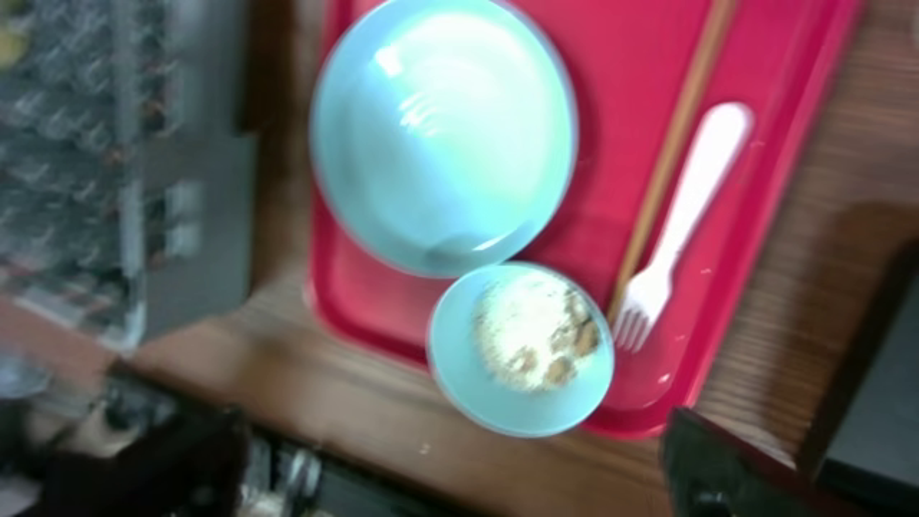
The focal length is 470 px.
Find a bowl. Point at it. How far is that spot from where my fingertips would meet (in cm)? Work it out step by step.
Where the fingertips would meet: pixel (454, 428), depth ≈ 9.5 cm
Bowl: pixel (445, 114), depth ≈ 31.9 cm
Ahead = object depth - fingertip depth = 31.9 - 9.5 = 22.4 cm
Right of the fingertips ≈ -0.6 cm
Down from the fingertips ≈ -13.3 cm
Straight-line distance = √(ahead² + right² + down²) = √(22.4² + (-0.6)² + (-13.3)²) = 26.1 cm
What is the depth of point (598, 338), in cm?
30.6
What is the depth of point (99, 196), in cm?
40.6
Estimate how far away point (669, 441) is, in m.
0.086
